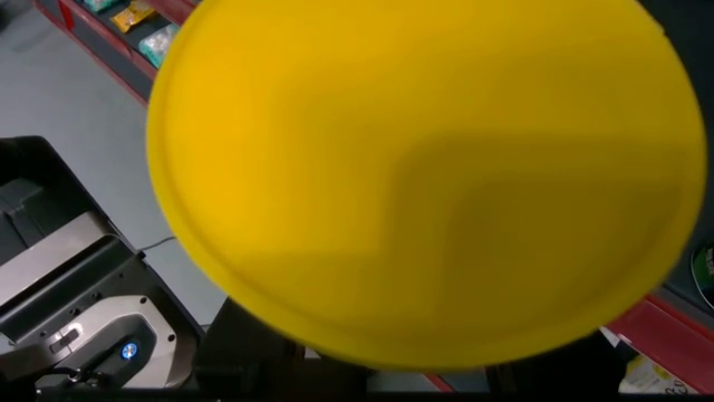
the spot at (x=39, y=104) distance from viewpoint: 1.72m.
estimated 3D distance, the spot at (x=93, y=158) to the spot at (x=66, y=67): 0.64m.
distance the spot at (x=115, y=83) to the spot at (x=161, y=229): 0.87m.
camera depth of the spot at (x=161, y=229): 1.36m.
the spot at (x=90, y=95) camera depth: 1.71m.
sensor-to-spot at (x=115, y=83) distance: 1.73m.
